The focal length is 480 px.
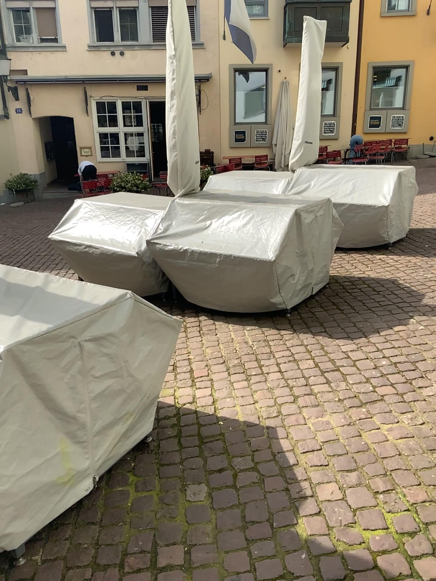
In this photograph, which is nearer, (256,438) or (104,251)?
(256,438)

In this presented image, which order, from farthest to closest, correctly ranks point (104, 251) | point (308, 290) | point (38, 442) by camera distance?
1. point (104, 251)
2. point (308, 290)
3. point (38, 442)

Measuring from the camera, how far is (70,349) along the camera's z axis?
73.8 inches

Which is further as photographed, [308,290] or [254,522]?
[308,290]

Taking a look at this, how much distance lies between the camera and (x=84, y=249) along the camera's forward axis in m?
4.78

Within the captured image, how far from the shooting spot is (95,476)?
2.16 m

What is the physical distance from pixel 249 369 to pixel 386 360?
849 millimetres

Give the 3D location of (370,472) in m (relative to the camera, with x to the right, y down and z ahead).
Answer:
(0.66, 0.81, 2.07)

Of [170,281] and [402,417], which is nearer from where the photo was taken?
[402,417]

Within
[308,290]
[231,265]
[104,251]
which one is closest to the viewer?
[231,265]

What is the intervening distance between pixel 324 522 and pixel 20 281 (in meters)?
1.73

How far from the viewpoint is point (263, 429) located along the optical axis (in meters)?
2.47

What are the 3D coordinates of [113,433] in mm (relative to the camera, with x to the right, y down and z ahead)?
(-466, 673, 2178)

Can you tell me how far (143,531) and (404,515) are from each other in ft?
3.31

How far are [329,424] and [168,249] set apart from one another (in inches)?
82.7

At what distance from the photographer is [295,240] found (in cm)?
385

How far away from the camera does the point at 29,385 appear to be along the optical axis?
5.67ft

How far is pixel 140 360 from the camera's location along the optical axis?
225 centimetres

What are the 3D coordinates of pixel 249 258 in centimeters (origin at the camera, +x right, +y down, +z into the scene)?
(24, -19, 359)

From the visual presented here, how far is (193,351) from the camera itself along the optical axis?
3.48m

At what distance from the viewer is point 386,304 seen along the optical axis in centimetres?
391

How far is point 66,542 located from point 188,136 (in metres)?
3.41

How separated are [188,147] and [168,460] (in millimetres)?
2930
